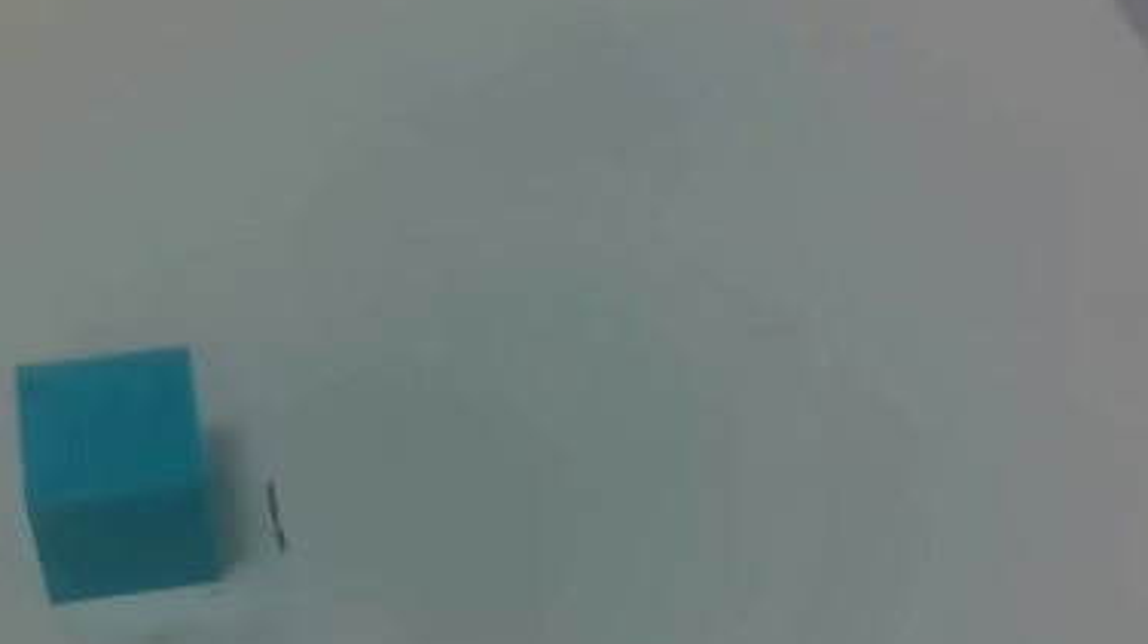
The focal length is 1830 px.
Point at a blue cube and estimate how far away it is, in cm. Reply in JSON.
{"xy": [114, 450], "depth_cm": 40.7}
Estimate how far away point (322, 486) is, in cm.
45.2
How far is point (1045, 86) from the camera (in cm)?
54.0
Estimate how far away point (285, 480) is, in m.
0.453
